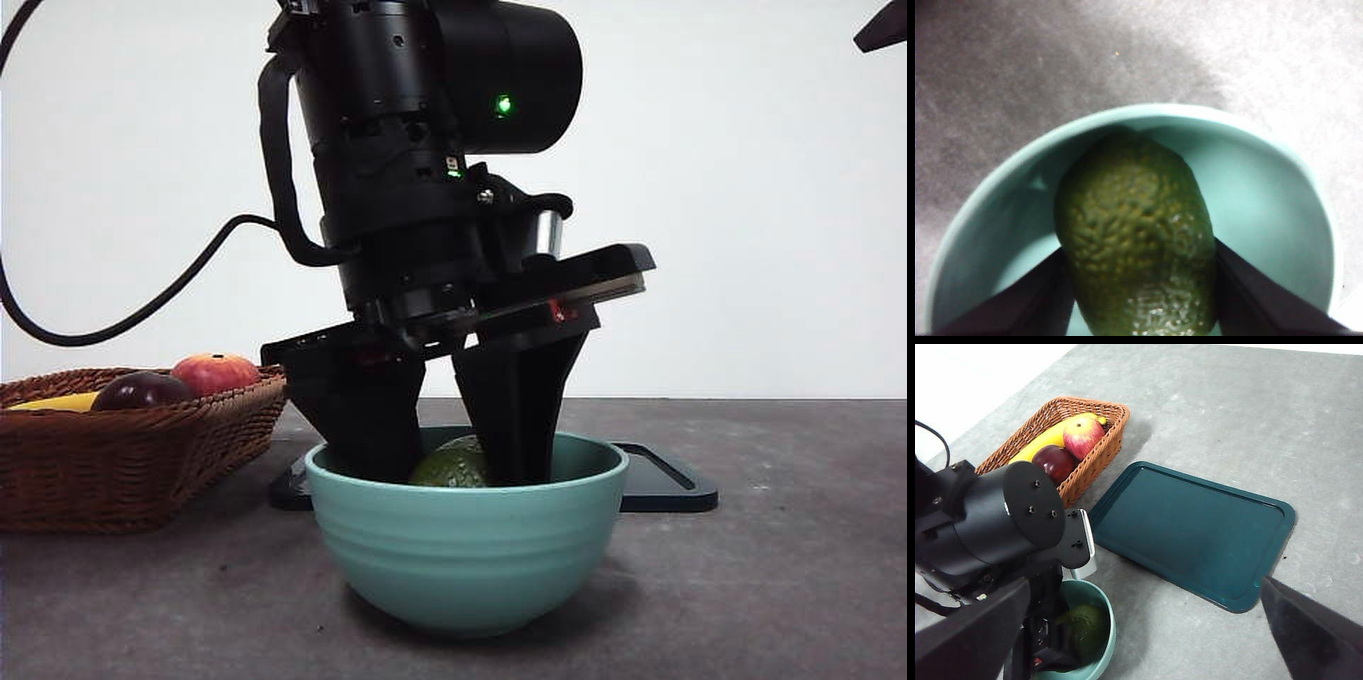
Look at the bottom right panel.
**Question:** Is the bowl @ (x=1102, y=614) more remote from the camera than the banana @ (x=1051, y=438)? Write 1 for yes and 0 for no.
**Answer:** 0

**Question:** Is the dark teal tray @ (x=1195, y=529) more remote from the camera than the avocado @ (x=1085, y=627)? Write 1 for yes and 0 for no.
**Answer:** 1

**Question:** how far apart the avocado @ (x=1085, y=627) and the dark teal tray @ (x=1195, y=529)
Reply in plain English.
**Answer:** The Euclidean distance from the avocado @ (x=1085, y=627) to the dark teal tray @ (x=1195, y=529) measures 18.7 centimeters.

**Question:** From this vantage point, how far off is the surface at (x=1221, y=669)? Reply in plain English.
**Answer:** The range from the camera to the surface at (x=1221, y=669) is 31.8 centimeters.

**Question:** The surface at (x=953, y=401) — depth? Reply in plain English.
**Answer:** The surface at (x=953, y=401) sits 71.8 centimeters from the camera.

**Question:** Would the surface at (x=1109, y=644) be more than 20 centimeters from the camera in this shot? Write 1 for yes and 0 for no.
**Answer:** 1

